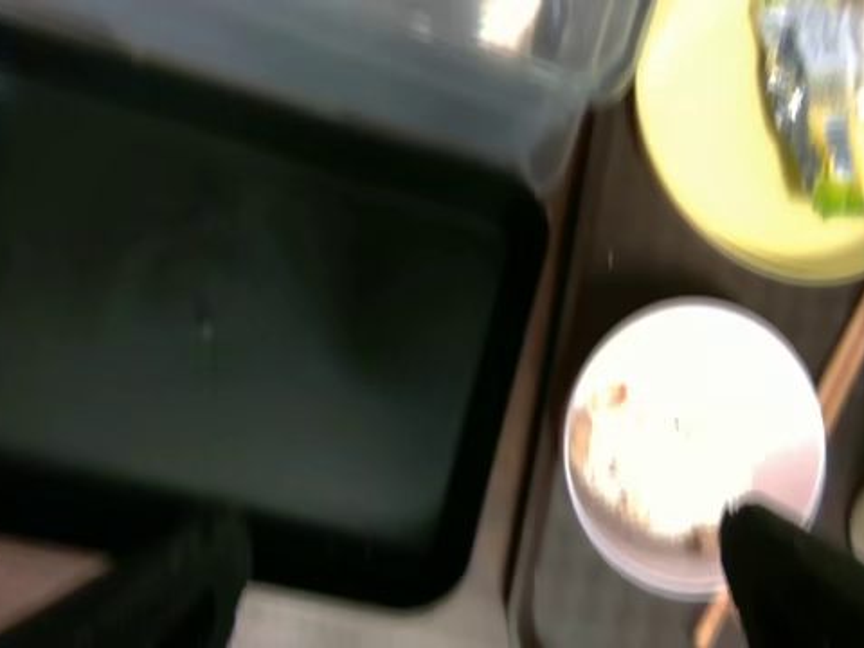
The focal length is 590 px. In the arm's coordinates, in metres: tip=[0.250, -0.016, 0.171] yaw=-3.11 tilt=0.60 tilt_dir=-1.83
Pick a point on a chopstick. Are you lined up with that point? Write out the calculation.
Chopstick: at (846, 360)
Spot straight below the gripper: (403, 441)
Error right in the image ≈ 0.235 m
Error up in the image ≈ 0.043 m
Image right, in the arm's axes = (cos(yaw), sin(yaw)) = (cos(-3.11), sin(-3.11)) = (-1.000, -0.032)
Image up, in the arm's axes = (-sin(yaw), cos(yaw)) = (0.032, -1.000)
Move = error right × image right + error up × image up = 0.235 × (-1.000, -0.032) + 0.043 × (0.032, -1.000) = (-0.234, -0.051) m
Goal = tip + move = (0.250, -0.016) + (-0.234, -0.051) = (0.016, -0.067) m
Distance to move = √((-0.234)² + (-0.051)²) = 0.239 m
Lined up (within 0.02 m)? 0.239 ≥ 0.02, so no
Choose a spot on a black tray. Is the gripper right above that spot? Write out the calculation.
Black tray: at (218, 281)
Spot straight below the gripper: (403, 441)
Error right in the image ≈ -0.085 m
Error up in the image ≈ 0.071 m
Image right, in the arm's axes = (cos(yaw), sin(yaw)) = (cos(-3.11), sin(-3.11)) = (-1.000, -0.032)
Image up, in the arm's axes = (-sin(yaw), cos(yaw)) = (0.032, -1.000)
Move = error right × image right + error up × image up = -0.085 × (-1.000, -0.032) + 0.071 × (0.032, -1.000) = (0.087, -0.068) m
Goal = tip + move = (0.250, -0.016) + (0.087, -0.068) = (0.337, -0.084) m
Distance to move = √(0.087² + (-0.068)²) = 0.110 m
Lined up (within 0.02 m)? 0.110 ≥ 0.02, so no
